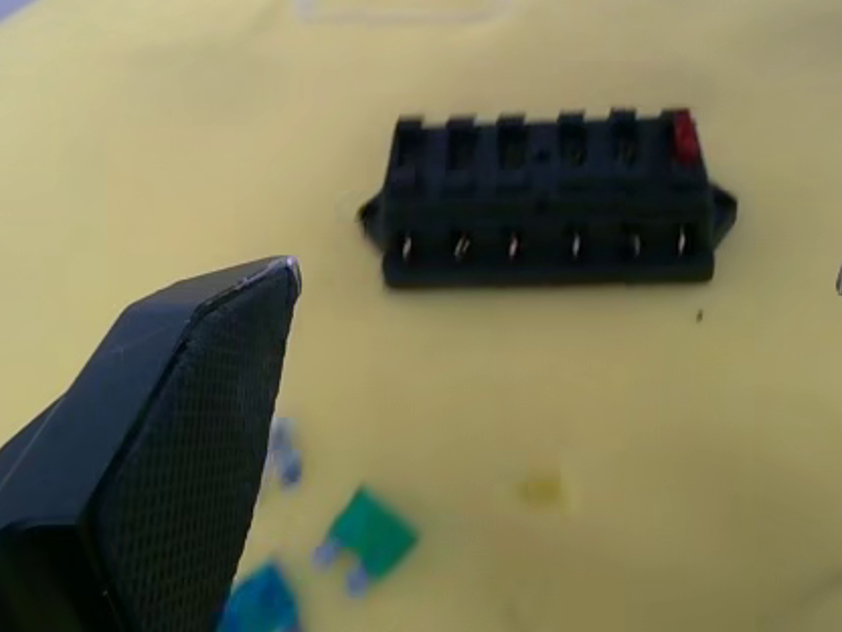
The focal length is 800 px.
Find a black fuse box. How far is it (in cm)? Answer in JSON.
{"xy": [511, 201], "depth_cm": 21.8}
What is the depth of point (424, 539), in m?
0.173
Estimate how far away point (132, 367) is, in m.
0.067
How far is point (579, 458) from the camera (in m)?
0.184
